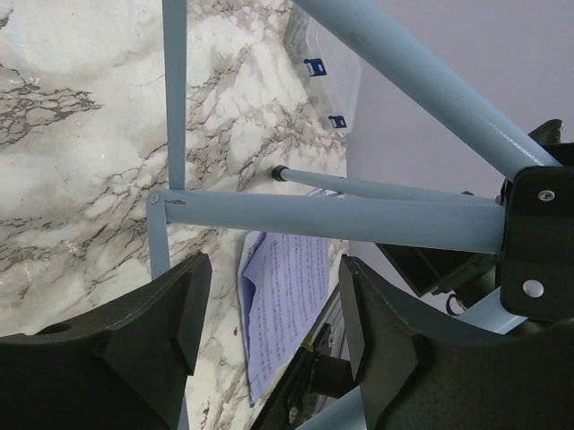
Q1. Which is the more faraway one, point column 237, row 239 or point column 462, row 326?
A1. point column 237, row 239

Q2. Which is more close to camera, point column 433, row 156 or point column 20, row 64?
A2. point column 20, row 64

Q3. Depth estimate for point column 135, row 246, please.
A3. 24.6 cm

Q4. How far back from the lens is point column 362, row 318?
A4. 11.5 cm

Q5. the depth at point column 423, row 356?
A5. 6.5 cm

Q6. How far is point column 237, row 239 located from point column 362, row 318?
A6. 26.4 cm

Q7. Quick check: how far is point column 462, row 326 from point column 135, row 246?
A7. 22.5 cm

